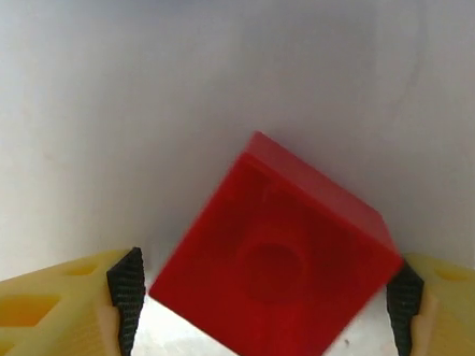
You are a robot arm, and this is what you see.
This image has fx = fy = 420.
| offset to the small red square plastic brick at (278, 271), gripper frame (cm; positive means right and down and forward) | 0.2, -1.6, -1.5 |
